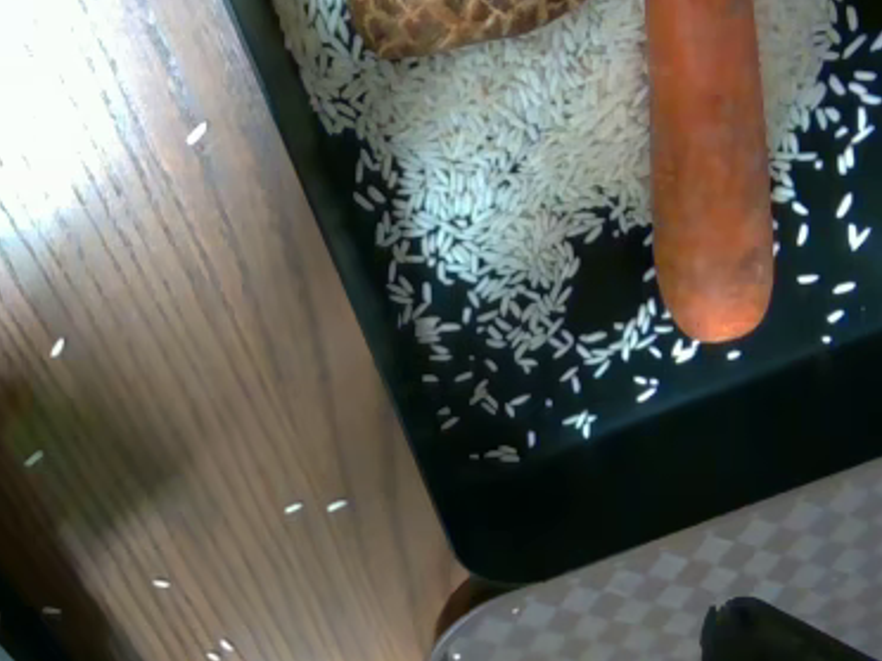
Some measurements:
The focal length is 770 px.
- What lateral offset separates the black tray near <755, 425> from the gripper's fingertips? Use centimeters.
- Should be 13.2 centimeters right.
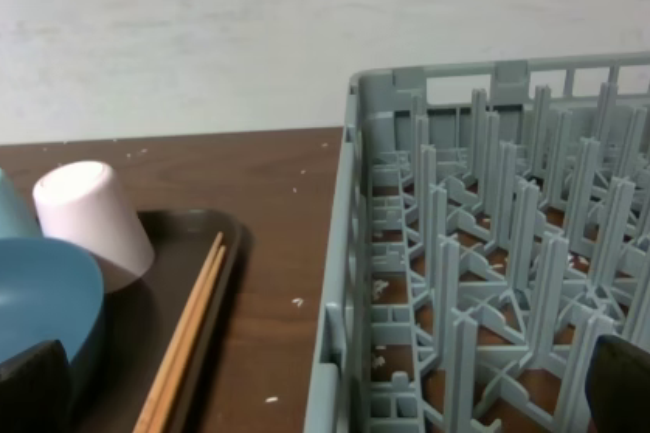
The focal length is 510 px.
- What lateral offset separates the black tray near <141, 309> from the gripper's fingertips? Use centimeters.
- Should be 13.7 centimeters left.
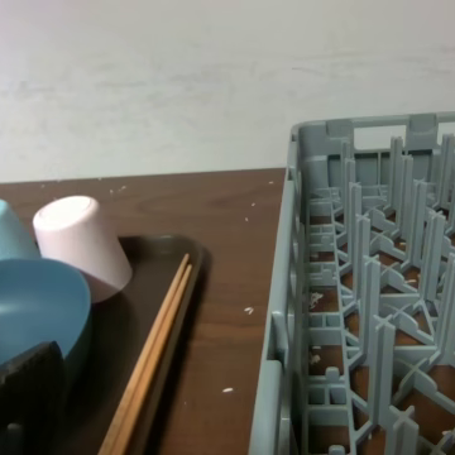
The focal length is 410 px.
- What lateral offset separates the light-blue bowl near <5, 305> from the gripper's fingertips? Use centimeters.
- Should be 24.3 centimeters left.
